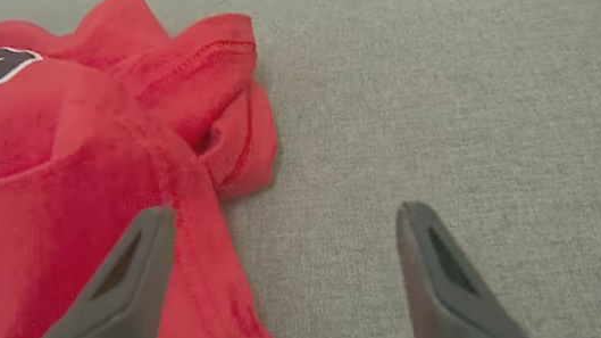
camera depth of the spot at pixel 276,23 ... 30.2 cm
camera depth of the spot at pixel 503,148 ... 19.9 cm
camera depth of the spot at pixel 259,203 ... 19.9 cm
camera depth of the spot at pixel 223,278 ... 16.0 cm
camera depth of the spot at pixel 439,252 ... 9.6 cm
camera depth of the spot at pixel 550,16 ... 26.1 cm
